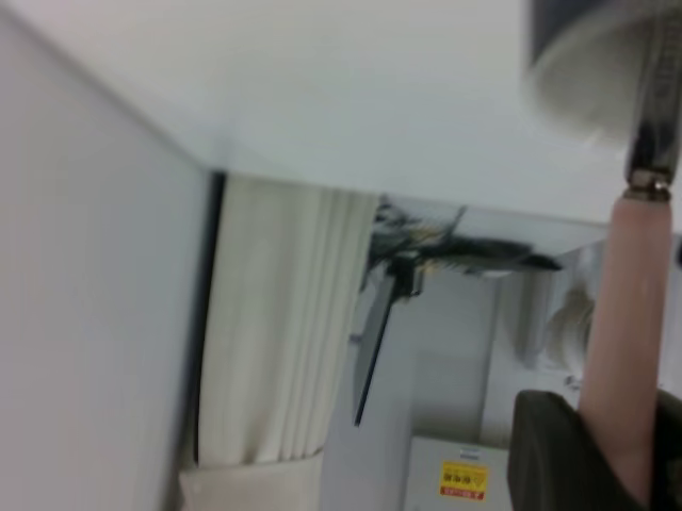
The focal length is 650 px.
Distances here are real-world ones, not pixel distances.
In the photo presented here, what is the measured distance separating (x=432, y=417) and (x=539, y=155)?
293.7 cm

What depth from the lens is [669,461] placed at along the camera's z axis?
0.363ft

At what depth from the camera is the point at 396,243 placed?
1.832 metres

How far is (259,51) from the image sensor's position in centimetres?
36.5

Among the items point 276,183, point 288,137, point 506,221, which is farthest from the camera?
point 506,221

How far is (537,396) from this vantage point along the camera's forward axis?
0.396 ft

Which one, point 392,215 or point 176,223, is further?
point 392,215

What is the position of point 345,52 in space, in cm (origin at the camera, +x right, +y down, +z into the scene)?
(0.5, -11.2, 34.9)

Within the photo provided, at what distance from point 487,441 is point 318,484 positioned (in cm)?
261.7

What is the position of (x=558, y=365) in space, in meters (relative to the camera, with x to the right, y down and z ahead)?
(0.966, 0.454, 2.826)

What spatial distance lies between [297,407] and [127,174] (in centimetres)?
37.4

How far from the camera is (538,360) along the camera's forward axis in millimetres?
3022

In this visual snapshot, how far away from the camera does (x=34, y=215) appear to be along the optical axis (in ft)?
1.339

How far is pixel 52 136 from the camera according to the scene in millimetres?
415

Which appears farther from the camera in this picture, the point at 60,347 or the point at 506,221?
the point at 506,221

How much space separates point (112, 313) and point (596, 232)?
3.217 ft

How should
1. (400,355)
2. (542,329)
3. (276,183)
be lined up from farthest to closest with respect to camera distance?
(400,355)
(542,329)
(276,183)

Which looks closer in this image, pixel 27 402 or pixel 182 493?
pixel 27 402

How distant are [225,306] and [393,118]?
381 mm

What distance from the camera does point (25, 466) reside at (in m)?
0.445

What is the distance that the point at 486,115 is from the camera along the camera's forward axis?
16.20 inches

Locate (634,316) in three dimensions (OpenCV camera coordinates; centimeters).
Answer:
(4.7, 0.9, 10.2)
